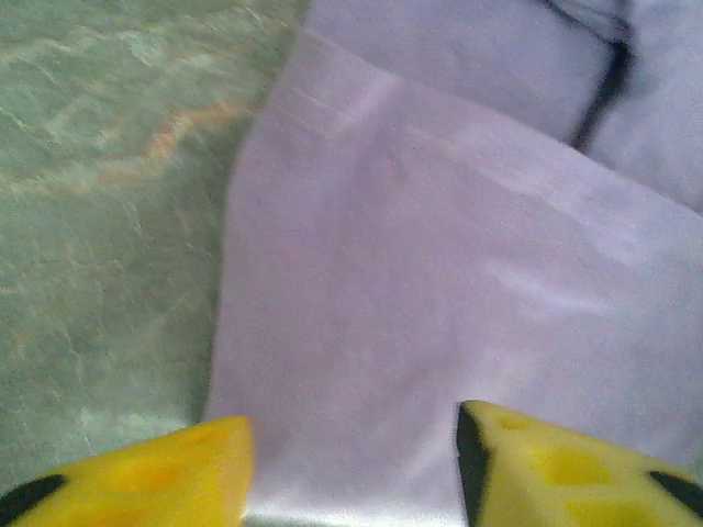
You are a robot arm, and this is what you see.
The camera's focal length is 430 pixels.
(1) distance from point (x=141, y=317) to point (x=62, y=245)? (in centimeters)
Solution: 3.5 cm.
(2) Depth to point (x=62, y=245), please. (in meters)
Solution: 0.140 m.
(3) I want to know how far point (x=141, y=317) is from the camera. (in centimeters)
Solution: 15.3 cm.
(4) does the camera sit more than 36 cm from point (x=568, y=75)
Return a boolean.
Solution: False
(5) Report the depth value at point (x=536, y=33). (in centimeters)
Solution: 17.1 cm.
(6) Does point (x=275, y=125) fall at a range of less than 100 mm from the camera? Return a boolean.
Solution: False
